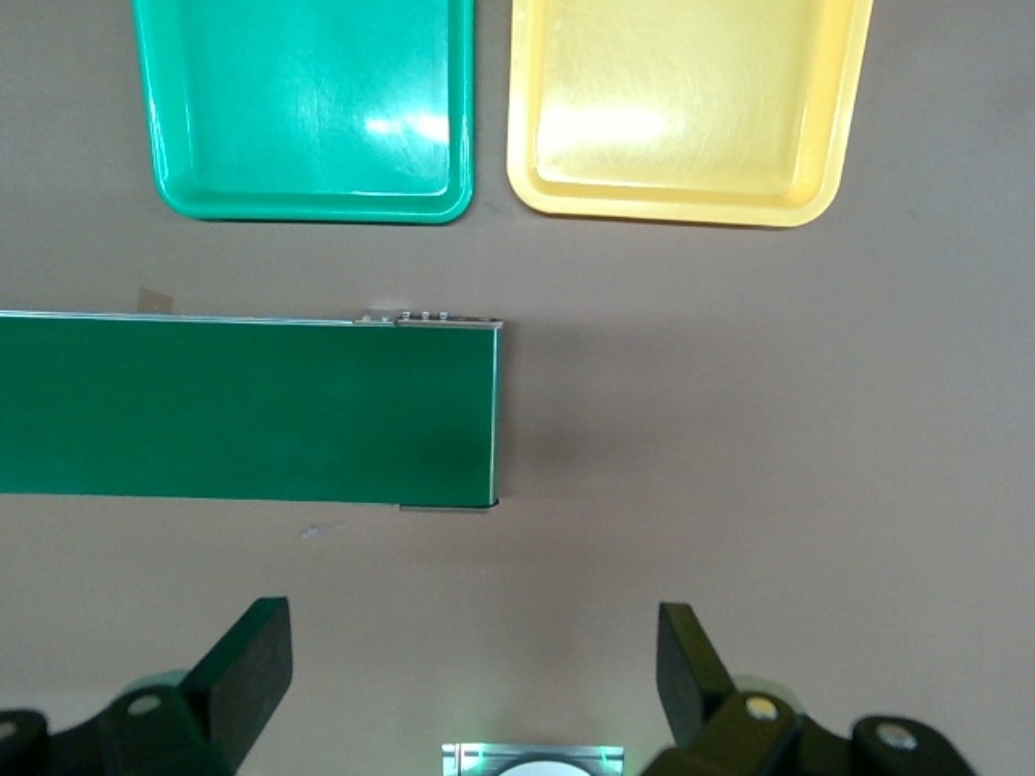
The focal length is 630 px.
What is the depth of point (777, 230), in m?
0.530
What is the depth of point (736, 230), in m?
0.530
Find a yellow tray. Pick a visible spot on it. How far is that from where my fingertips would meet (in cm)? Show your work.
Where the fingertips would meet: pixel (480, 618), depth ≈ 16.4 cm
Yellow tray: pixel (659, 109), depth ≈ 50.3 cm
Ahead = object depth - fingertip depth = 50.3 - 16.4 = 33.9 cm
Right of the fingertips ≈ 12.2 cm
Down from the fingertips ≈ -28.7 cm
Total distance = sqrt(ahead^2 + right^2 + down^2) = sqrt(33.9^2 + 12.2^2 + (-28.7)^2) = 46.1 cm
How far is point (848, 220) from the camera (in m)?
0.528
